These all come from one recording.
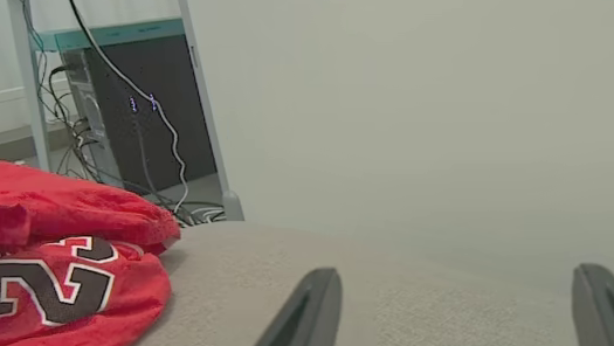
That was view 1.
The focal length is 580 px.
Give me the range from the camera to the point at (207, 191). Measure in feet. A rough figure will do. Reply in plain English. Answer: In this image, the depth of the point at (207, 191) is roughly 7 ft.
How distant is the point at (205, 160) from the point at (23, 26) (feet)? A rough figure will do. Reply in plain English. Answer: distance from the point at (23, 26) to the point at (205, 160) is roughly 2 ft
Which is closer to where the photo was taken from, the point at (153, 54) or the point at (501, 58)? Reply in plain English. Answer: Of the point at (153, 54) and the point at (501, 58), the one in front from the camera's view is the point at (501, 58).
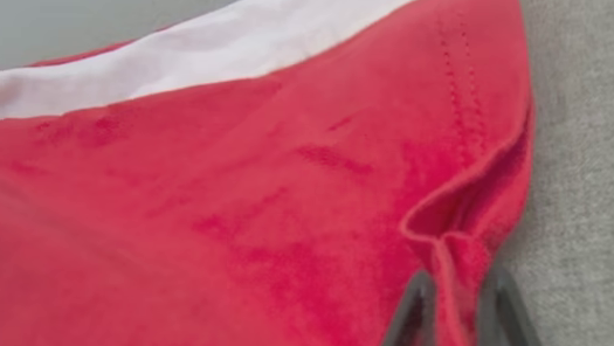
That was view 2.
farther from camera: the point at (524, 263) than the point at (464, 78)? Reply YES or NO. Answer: NO
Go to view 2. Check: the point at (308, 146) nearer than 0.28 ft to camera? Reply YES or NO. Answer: NO
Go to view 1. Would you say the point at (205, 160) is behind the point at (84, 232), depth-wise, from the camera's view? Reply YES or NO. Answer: YES
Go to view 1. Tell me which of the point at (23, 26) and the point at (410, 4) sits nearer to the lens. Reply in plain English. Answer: Out of the point at (23, 26) and the point at (410, 4), closest to the camera is the point at (410, 4).
